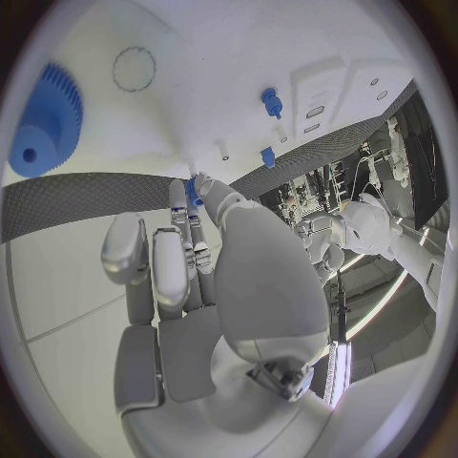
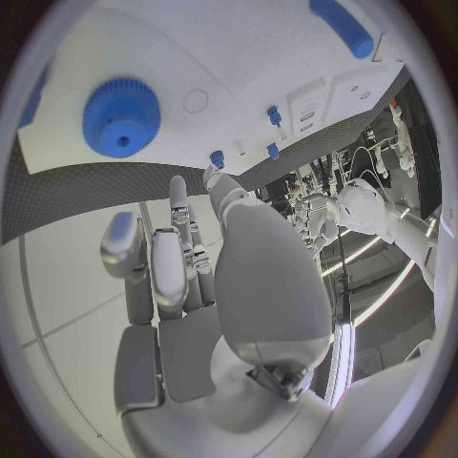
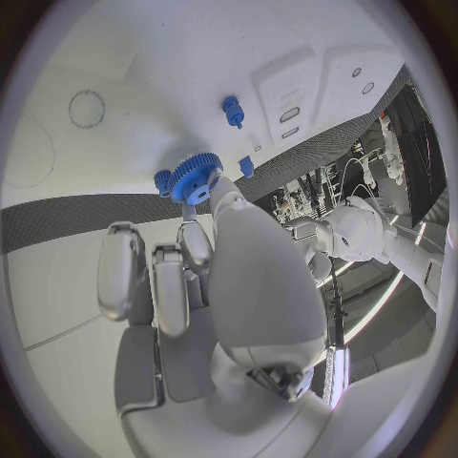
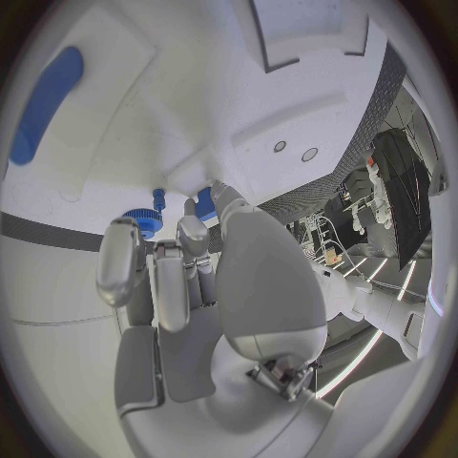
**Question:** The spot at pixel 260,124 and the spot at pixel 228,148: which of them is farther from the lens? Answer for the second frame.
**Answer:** the spot at pixel 228,148

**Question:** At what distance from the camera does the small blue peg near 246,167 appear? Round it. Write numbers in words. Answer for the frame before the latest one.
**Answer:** nineteen centimetres

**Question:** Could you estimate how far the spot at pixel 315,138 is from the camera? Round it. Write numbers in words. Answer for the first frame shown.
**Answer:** nineteen centimetres

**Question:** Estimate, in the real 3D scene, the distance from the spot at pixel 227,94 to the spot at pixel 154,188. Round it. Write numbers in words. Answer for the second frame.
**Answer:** nineteen centimetres

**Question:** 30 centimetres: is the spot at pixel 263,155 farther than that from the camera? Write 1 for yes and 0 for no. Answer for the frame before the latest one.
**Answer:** 0

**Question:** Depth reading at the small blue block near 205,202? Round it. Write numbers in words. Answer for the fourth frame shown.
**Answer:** fourteen centimetres

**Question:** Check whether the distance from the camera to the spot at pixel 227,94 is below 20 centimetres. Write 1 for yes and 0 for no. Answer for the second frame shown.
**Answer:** 1

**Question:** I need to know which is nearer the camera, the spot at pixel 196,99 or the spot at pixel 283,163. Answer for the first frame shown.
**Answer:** the spot at pixel 196,99

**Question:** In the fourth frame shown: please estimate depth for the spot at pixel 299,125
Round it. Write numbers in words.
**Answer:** nine centimetres

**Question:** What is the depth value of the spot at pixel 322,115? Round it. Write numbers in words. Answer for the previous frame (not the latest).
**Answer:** twelve centimetres

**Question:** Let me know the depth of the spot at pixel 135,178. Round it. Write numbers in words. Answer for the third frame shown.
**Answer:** twelve centimetres

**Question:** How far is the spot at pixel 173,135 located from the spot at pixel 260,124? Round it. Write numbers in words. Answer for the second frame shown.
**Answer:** twelve centimetres

